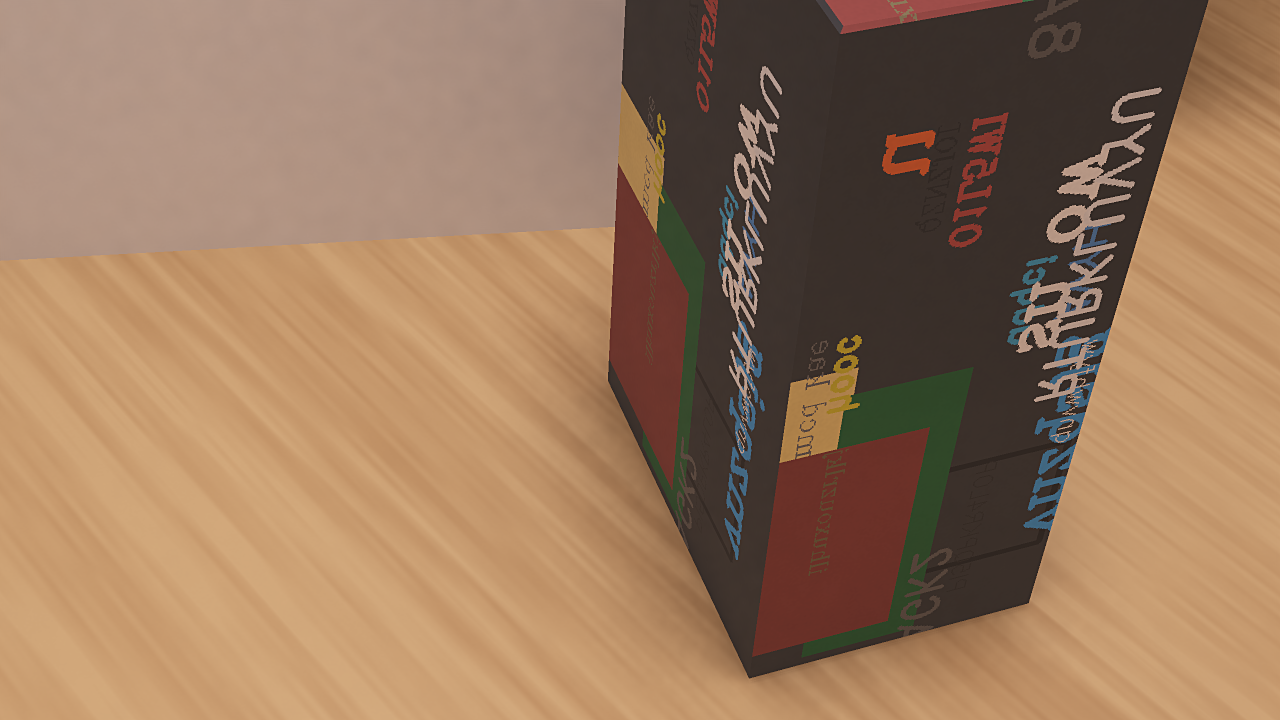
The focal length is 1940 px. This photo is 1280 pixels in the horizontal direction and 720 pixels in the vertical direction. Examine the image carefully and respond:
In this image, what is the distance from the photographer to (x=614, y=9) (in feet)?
1.500

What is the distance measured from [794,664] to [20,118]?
0.726ft

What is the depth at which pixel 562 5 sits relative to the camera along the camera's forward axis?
17.90 inches

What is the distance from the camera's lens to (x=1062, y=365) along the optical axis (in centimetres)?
36.6

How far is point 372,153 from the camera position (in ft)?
1.567

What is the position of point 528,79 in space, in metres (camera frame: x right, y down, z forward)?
(-0.027, -0.068, 0.468)

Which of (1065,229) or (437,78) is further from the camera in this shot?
(437,78)

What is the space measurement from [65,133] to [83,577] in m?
0.112

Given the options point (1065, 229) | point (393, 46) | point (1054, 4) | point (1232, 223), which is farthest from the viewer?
point (1232, 223)

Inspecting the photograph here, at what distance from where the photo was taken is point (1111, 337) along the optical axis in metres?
0.484

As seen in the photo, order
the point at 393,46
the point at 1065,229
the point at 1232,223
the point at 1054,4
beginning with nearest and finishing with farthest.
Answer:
1. the point at 1054,4
2. the point at 1065,229
3. the point at 393,46
4. the point at 1232,223

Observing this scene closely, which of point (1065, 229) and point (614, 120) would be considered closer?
point (1065, 229)

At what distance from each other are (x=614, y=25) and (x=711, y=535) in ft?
0.425

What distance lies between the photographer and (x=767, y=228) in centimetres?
33.7

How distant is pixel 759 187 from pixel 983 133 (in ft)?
0.137

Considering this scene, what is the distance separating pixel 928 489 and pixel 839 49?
116 millimetres

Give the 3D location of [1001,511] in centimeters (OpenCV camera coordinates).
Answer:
(7.3, 3.1, 39.3)

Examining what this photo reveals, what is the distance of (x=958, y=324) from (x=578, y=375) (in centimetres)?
14.0

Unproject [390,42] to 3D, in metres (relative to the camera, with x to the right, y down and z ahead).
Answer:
(-0.059, -0.075, 0.455)

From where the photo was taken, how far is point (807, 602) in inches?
15.43

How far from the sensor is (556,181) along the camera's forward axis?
0.492 meters

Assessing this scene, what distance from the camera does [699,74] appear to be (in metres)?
0.354
